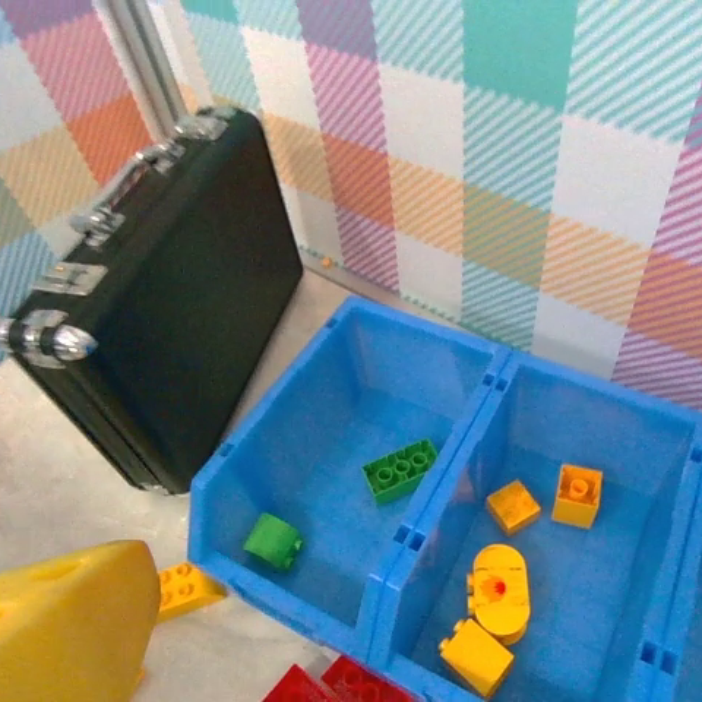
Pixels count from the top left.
If you wanted to hide one of these under the other, which would go on top, the blue bin at 386,379 or the small yellow lego at 514,508? Answer: the blue bin
To centre the small yellow lego at 514,508 by extending the frame, which side should I extend, right or left? Answer: right
